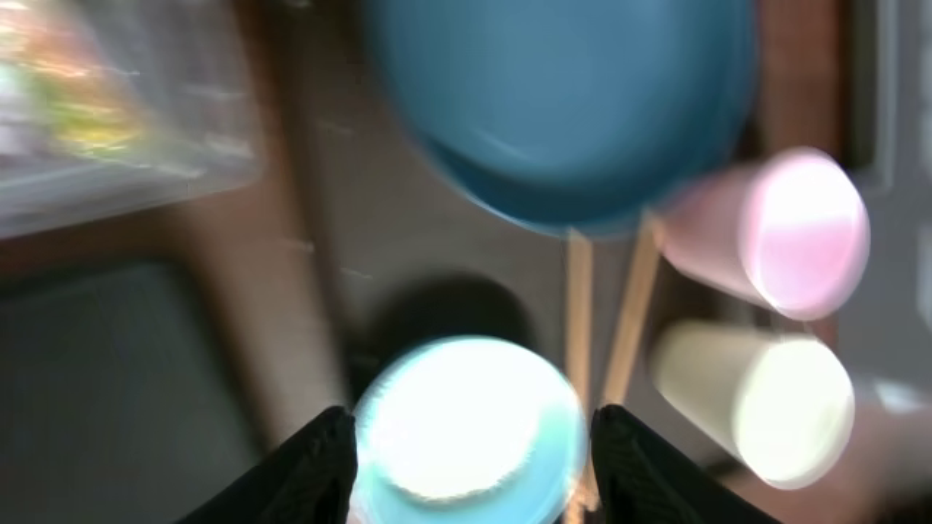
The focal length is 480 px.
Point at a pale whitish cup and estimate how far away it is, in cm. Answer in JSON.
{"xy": [755, 384], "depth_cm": 24.1}
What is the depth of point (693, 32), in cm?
27.5
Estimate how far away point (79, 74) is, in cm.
21.3
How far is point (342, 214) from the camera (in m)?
0.257
